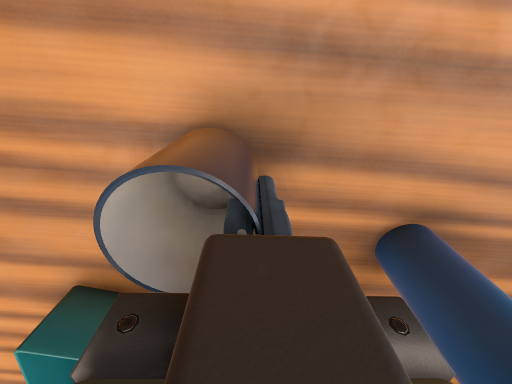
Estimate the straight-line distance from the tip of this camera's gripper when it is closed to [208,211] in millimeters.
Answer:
55

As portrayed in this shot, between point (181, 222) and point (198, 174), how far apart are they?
3.72 inches

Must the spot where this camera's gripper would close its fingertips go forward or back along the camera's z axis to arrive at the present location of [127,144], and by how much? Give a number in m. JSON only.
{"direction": "forward", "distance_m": 0.020}

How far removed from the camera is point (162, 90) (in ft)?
0.554

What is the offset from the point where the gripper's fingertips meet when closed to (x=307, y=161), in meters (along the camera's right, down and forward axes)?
(0.047, -0.022, 0.026)

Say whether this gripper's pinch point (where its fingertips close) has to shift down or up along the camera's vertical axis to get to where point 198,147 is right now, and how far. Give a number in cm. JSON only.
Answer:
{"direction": "up", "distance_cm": 1.8}

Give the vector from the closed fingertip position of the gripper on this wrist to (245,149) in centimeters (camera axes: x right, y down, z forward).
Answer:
(-0.7, -2.6, -0.6)

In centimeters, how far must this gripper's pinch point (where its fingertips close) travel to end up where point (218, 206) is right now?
4.9

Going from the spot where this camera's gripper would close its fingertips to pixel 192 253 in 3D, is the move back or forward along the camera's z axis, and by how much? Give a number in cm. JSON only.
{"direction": "back", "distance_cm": 1.9}

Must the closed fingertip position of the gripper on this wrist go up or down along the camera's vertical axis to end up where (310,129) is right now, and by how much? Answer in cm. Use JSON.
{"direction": "up", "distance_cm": 4.7}

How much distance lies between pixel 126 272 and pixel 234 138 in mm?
109

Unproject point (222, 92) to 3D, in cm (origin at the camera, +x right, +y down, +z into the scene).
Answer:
(-2.6, -7.8, 16.9)

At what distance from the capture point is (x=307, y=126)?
18.0 cm

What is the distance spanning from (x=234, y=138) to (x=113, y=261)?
0.108 meters

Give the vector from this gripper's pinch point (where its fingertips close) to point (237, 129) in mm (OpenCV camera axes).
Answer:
(-14, -47, 13)

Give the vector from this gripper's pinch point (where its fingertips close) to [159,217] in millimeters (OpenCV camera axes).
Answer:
(-68, 24, -13)

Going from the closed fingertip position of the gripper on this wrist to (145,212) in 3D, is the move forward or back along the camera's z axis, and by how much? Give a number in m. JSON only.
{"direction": "back", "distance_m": 0.026}

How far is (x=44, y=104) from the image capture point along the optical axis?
0.572ft

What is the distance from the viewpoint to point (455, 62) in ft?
0.522

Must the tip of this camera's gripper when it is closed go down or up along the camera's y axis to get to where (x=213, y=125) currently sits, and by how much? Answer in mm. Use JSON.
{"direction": "up", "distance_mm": 50}
